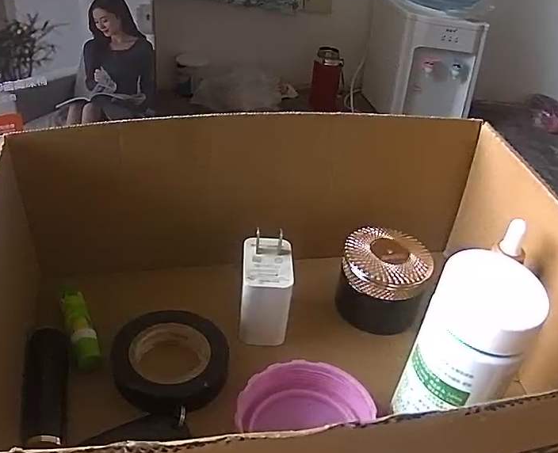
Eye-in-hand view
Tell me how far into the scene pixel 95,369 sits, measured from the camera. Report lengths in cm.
The camera is separated from pixel 95,369 by 31.4 cm.
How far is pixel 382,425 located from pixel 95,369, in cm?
From pixel 382,425 to pixel 95,369 it is 19.4 cm.
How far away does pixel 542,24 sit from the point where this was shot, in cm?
The estimated depth of pixel 542,24 from the camera is 181.7 cm.
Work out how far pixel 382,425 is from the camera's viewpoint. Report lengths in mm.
The distance from the camera to pixel 382,425 is 179 mm.
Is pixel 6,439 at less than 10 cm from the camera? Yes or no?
No
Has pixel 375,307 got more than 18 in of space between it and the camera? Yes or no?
No
